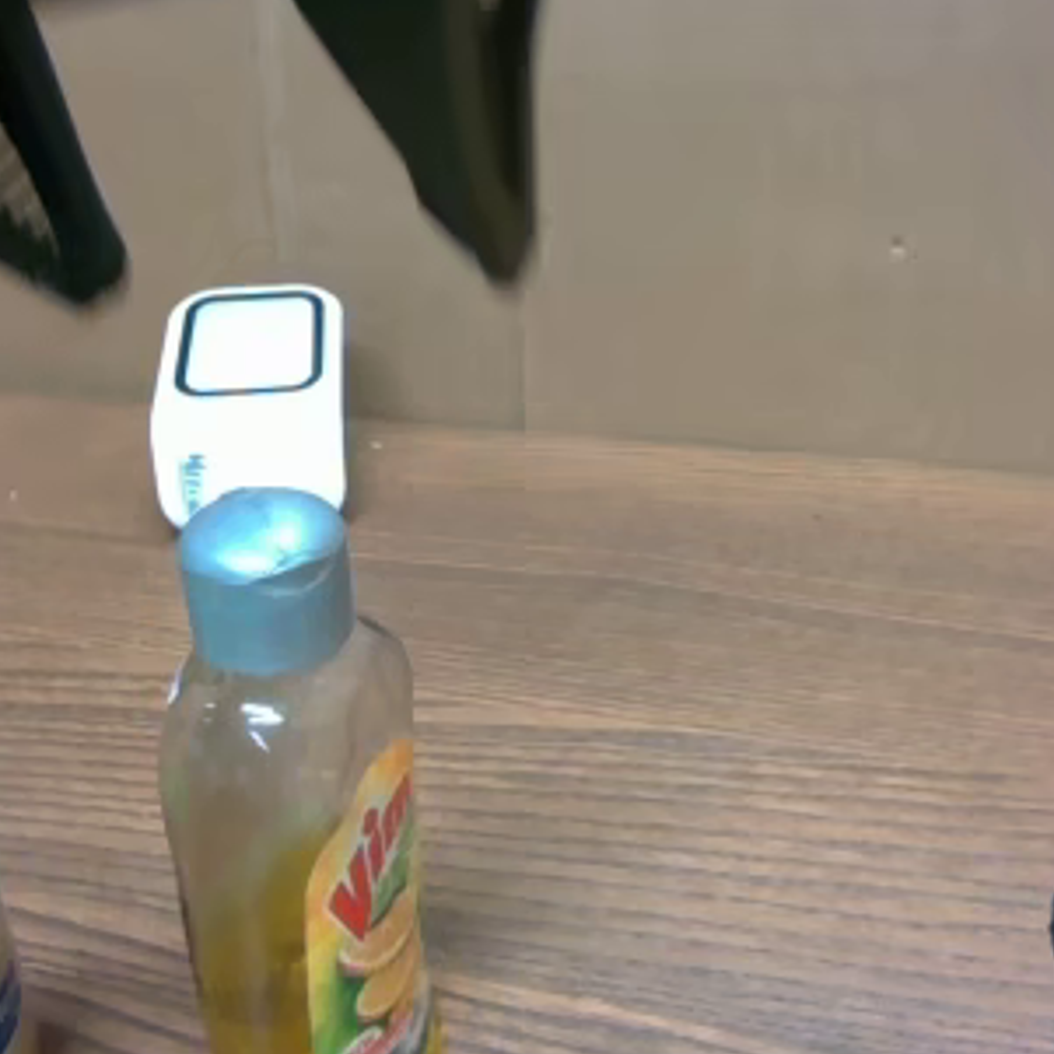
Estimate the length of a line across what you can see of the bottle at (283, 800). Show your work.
Actual span ≈ 4.8 cm
Endpoints: (162, 811), (410, 789)
Apparent span = √((410 - 162)² + (811 - 789)²) = 249 px
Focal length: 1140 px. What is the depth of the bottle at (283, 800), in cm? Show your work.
Depth = focal length · actual span / apparent span = 1140 · 4.8 / 249 = 22.0 cm
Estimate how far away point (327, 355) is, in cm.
56.4
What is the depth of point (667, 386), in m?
0.630
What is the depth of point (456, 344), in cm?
65.3
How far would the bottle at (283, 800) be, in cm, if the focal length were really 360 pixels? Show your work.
Depth = focal length · actual span / apparent span = 360 · 4.8 / 249 = 6.9 cm
